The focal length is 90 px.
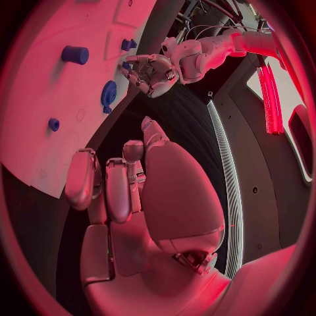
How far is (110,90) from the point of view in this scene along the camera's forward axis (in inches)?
9.27

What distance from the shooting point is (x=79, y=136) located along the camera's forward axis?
8.12 inches

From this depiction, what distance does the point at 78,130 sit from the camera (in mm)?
190

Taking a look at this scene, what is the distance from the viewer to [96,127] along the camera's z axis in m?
0.28

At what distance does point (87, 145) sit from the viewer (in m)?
0.26

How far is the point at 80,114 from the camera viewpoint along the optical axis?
17.5 centimetres

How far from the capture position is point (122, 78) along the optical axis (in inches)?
11.65

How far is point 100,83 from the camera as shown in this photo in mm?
195
